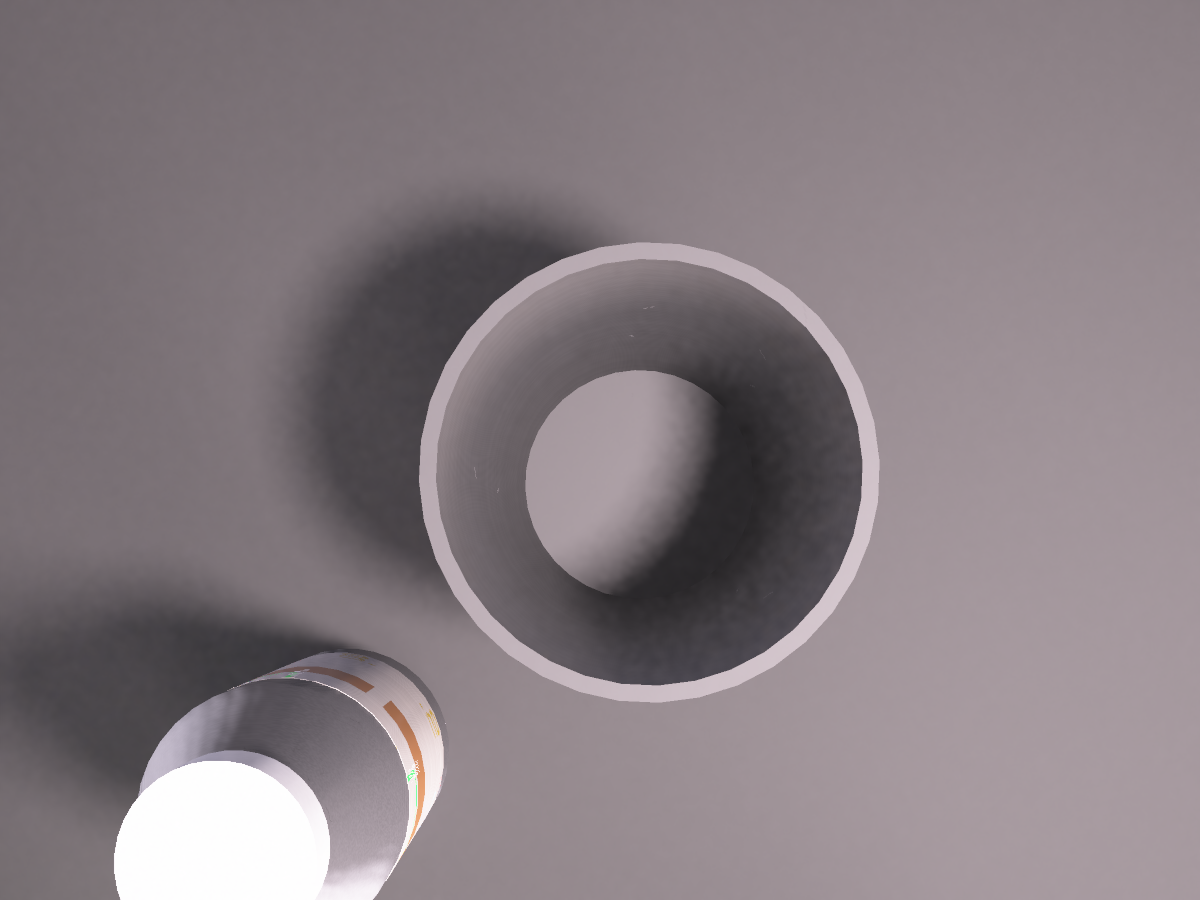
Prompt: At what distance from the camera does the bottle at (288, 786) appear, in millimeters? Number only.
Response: 275

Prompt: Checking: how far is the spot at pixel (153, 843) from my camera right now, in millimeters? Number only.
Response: 273

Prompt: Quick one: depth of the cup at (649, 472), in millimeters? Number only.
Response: 413

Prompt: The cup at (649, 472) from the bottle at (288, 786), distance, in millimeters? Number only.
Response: 156

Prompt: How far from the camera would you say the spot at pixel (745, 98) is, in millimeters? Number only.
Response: 421

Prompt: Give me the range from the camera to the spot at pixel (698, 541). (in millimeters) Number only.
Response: 412

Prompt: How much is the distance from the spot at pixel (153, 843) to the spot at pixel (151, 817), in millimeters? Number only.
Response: 4

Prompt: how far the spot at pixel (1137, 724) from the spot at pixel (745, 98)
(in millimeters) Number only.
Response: 167

